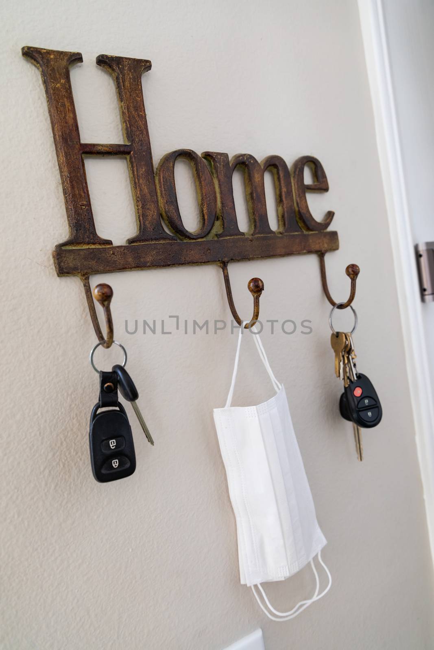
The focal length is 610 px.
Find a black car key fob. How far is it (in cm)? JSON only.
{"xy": [110, 435], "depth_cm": 46.8}
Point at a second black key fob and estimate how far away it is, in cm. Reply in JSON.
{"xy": [360, 403], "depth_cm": 58.5}
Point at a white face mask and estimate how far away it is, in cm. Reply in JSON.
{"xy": [269, 492], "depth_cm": 52.1}
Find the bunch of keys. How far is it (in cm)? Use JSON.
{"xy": [353, 386], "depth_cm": 58.8}
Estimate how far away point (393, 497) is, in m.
0.658
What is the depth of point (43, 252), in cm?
48.9
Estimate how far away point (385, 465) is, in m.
0.656
